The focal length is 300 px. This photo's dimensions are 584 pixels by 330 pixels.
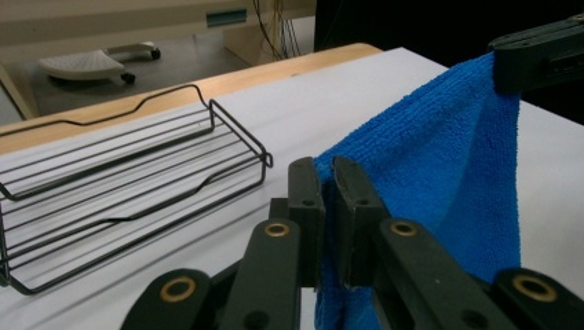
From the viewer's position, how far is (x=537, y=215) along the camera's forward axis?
0.964ft

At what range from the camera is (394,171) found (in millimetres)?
116

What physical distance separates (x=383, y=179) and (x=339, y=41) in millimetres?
1497

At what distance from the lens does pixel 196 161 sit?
315 mm

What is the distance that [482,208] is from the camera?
0.158 meters

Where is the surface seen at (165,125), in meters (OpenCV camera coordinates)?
(-0.150, -0.046, 0.357)

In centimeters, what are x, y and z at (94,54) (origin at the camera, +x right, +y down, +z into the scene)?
(-103.8, -58.3, 156.1)

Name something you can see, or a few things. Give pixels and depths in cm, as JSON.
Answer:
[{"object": "cloth", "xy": [442, 165], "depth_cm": 13.2}]

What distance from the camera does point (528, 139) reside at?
1.295 ft

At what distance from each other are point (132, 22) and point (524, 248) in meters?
1.411

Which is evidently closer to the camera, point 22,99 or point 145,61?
point 22,99

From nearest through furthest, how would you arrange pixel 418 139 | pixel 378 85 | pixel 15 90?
pixel 418 139
pixel 378 85
pixel 15 90

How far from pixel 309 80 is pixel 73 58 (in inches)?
62.91

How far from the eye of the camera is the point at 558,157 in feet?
1.211

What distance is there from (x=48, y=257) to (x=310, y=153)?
0.251m

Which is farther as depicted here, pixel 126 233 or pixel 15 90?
pixel 15 90

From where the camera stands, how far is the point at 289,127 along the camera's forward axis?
1.236 ft

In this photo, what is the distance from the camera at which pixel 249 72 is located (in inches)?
20.65
